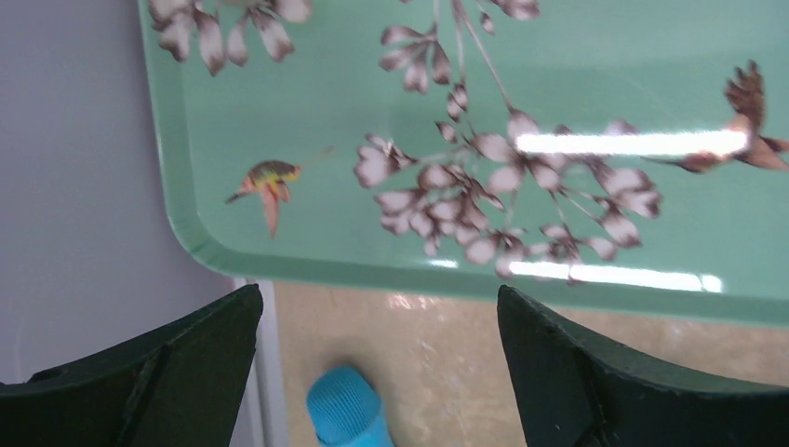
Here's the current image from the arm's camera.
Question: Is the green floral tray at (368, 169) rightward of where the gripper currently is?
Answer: no

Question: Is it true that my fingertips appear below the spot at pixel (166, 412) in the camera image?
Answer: no

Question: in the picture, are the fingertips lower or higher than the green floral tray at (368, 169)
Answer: lower

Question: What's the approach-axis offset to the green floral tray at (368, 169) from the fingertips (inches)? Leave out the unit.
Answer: 4.3

